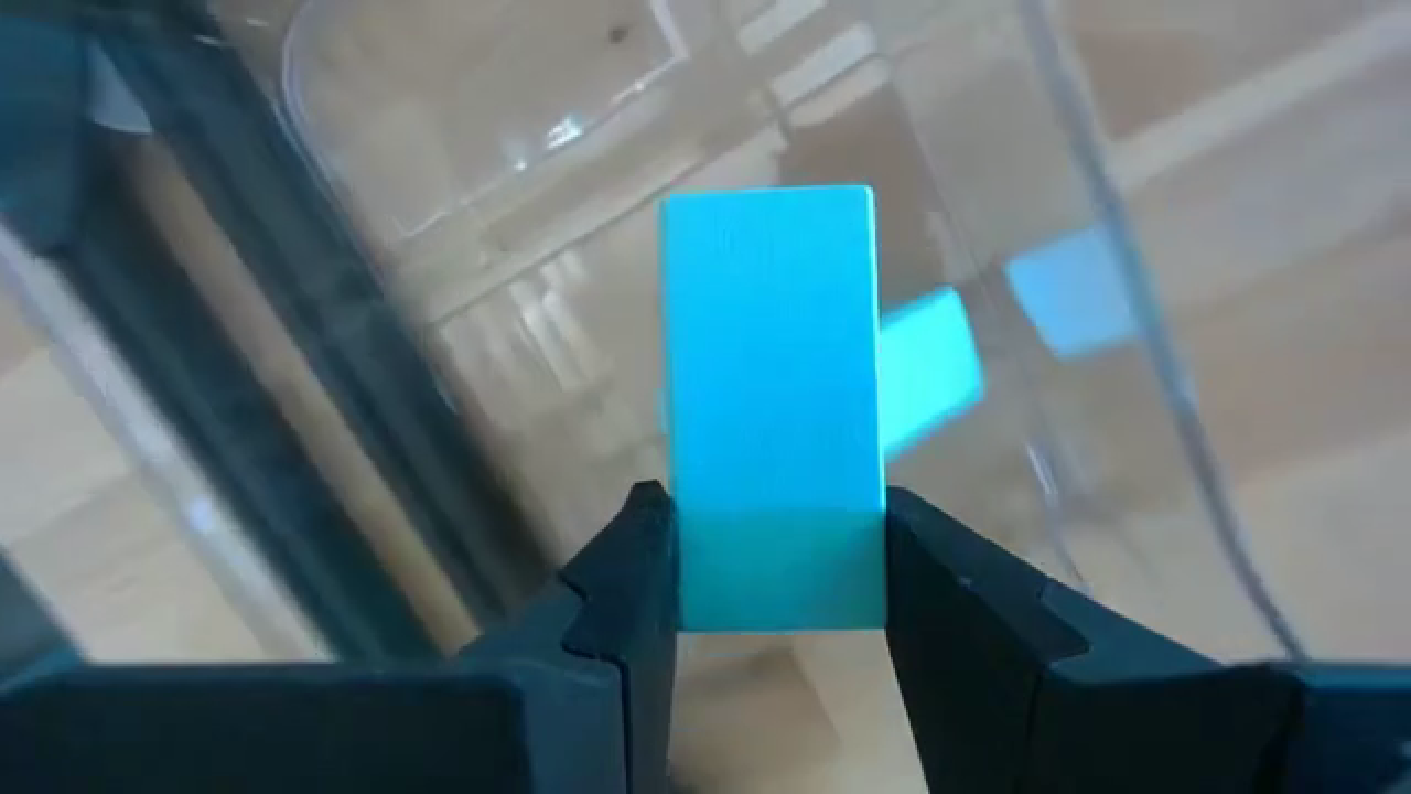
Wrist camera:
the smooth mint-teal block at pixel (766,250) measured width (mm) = 27
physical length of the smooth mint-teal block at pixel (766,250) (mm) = 57
